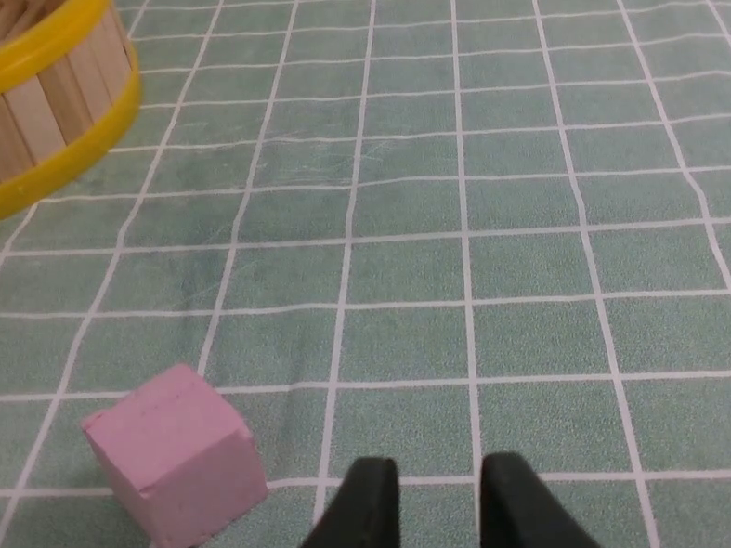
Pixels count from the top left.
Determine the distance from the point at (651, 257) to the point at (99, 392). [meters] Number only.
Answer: 0.21
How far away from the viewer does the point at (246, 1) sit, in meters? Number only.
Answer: 0.54
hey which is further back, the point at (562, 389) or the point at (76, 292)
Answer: point at (76, 292)
